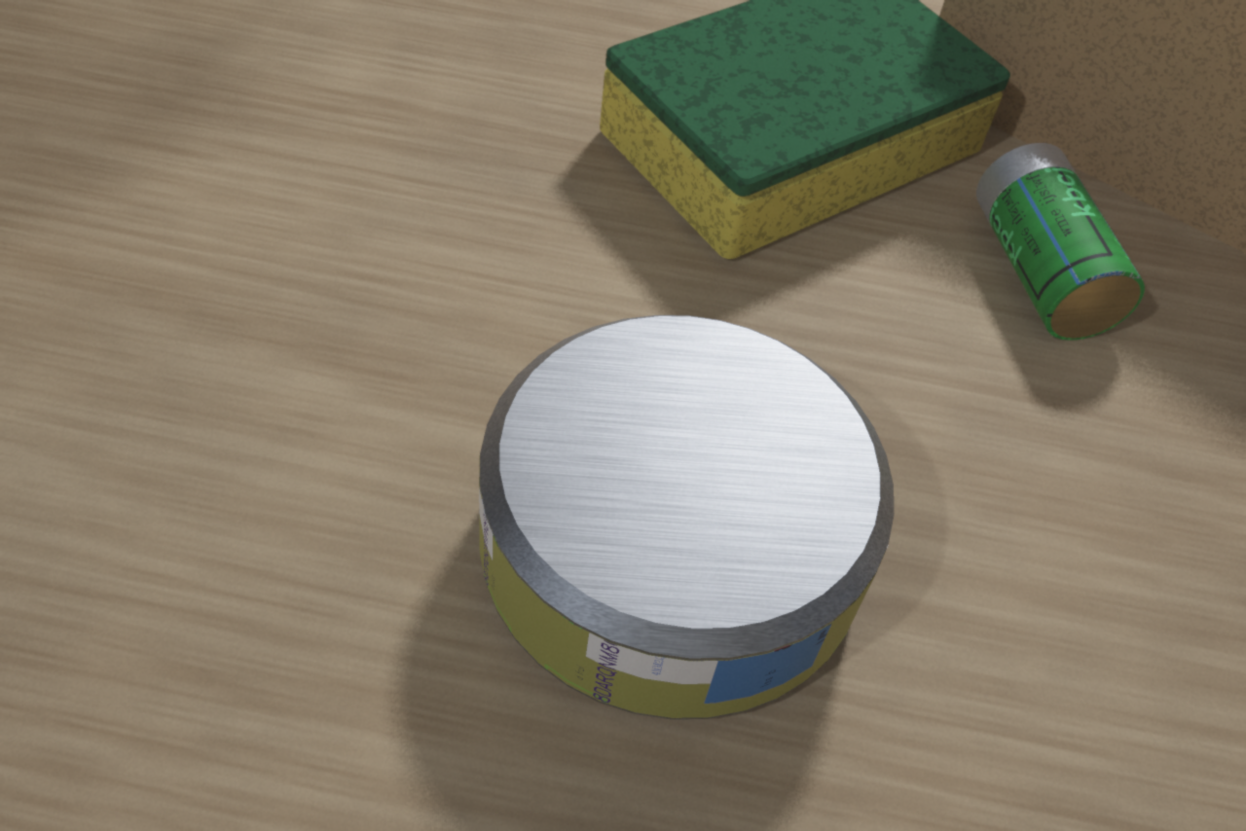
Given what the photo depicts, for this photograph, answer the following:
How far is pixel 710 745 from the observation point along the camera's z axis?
244 mm

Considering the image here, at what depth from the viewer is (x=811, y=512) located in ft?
0.781

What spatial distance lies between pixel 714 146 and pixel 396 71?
113 mm

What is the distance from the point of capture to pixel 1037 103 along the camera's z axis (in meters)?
0.363

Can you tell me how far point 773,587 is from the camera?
0.227 meters

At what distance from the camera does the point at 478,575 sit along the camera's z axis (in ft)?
0.862

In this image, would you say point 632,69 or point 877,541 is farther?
point 632,69

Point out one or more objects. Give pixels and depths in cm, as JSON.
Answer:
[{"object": "can", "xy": [680, 515], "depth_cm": 23.5}, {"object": "sponge", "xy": [795, 110], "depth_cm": 32.5}]

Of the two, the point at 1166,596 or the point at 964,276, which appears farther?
the point at 964,276

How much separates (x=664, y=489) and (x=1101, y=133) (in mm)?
202

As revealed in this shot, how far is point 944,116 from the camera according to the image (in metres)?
0.341

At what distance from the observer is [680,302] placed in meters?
0.319

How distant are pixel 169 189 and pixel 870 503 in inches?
8.20

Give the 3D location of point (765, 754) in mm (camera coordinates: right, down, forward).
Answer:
(29, 68, 243)

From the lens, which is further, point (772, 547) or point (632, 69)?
point (632, 69)

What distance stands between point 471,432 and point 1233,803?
0.181 meters

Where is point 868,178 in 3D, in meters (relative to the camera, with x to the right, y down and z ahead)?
(0.069, -0.066, 0.339)

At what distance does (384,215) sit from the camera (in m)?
0.329
